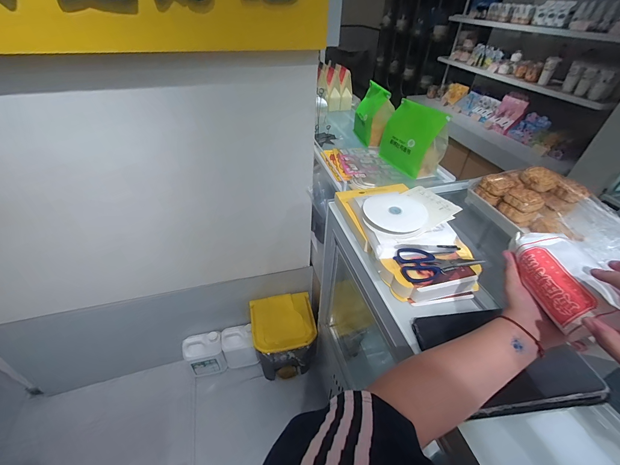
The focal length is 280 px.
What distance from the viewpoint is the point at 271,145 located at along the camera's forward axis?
1.115 meters

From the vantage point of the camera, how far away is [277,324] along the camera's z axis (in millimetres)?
1232

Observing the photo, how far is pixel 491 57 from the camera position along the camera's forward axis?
1.506 metres

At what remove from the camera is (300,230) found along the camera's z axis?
1.275m

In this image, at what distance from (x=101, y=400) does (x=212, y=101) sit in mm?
1541

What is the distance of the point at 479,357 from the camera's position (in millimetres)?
341

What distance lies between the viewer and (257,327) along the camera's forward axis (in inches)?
48.32

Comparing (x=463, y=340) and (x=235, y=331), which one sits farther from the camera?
(x=235, y=331)

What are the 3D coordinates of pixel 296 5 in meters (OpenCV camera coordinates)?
(-0.030, -0.510, 0.633)

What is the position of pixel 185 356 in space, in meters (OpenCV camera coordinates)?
(-0.612, 0.610, 1.389)

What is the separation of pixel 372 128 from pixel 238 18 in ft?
1.921

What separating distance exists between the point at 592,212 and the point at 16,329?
6.851 feet

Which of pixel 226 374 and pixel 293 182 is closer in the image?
pixel 293 182

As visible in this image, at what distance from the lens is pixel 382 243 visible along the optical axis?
1.955 feet

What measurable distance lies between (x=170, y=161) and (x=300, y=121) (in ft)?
1.900

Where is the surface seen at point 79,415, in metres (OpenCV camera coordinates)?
(-1.100, 0.871, 1.342)

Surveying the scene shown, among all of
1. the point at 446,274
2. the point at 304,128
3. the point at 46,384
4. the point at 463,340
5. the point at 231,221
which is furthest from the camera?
the point at 46,384

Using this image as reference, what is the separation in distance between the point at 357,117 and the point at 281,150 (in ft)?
1.185

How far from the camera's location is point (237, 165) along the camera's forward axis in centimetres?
119.1

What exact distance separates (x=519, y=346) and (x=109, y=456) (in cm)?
152.9

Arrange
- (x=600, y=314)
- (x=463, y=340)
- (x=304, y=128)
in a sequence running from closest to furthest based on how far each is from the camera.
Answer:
(x=600, y=314)
(x=463, y=340)
(x=304, y=128)

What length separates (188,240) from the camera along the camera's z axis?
4.375ft

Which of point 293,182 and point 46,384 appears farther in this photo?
point 46,384
